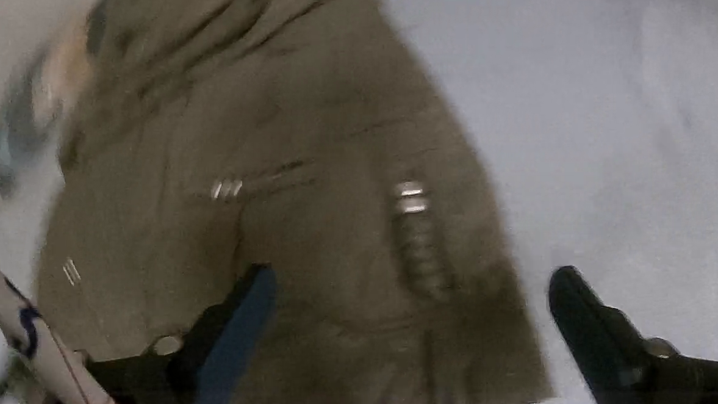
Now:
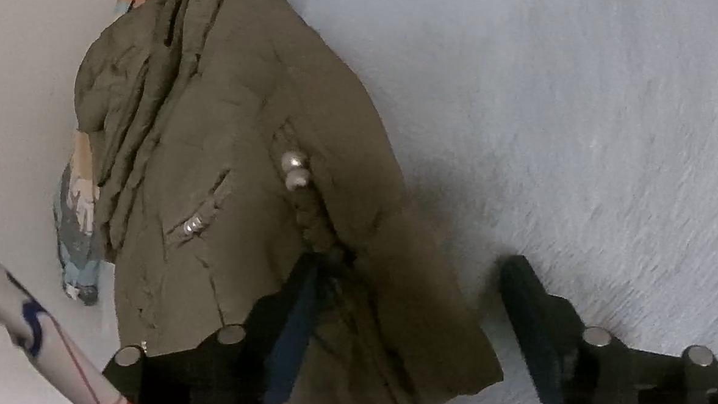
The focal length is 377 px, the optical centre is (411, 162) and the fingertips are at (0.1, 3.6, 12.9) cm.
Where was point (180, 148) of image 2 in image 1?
[227, 110]
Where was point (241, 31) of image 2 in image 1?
[354, 44]
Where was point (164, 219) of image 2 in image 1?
[174, 167]
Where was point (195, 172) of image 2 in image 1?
[246, 142]
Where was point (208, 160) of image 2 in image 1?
[278, 142]
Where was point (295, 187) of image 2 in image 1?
[414, 212]
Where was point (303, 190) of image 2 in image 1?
[420, 218]
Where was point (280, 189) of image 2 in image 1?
[383, 206]
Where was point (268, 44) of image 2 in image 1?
[391, 72]
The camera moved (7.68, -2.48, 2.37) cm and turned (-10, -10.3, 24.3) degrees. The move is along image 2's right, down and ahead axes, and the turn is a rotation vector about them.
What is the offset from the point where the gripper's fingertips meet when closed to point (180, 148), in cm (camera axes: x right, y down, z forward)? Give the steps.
Match in image 1: (227, 110)
Lens distortion: too large to triangulate
Depth by eye ≈ 26.7 cm
Right of the camera ≈ -19.0 cm
Down from the camera ≈ -1.2 cm
From the fingertips = (right, down, depth) − fingertips = (-19.0, -1.2, 26.7) − (0.1, 3.6, 12.9) = (-19.1, -4.8, 13.8) cm
Would the fingertips close on that exact spot? no
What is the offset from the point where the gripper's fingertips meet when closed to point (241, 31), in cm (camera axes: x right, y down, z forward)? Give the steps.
Match in image 1: (354, 44)
Lens distortion: too large to triangulate
Depth by eye ≈ 22.7 cm
Right of the camera ≈ -11.6 cm
Down from the camera ≈ -9.0 cm
From the fingertips = (right, down, depth) − fingertips = (-11.6, -9.0, 22.7) − (0.1, 3.6, 12.9) = (-11.7, -12.6, 9.8) cm
Would the fingertips close on that exact spot? no
